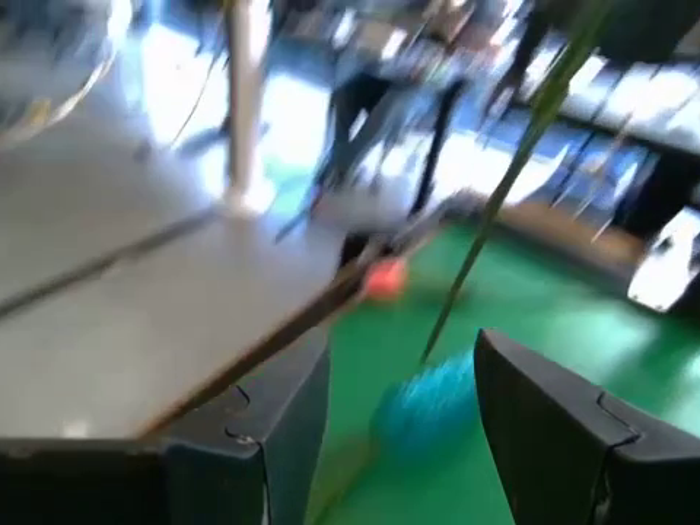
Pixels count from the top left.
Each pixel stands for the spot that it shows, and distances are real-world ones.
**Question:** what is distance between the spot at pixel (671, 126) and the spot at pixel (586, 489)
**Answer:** 0.998 meters

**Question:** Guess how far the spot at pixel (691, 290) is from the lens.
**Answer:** 0.586 meters

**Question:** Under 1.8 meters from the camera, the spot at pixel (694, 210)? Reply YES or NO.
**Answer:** YES

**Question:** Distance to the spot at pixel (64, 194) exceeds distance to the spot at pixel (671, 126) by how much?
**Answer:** 1.339 meters

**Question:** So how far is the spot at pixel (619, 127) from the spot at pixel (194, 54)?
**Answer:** 3.621 meters

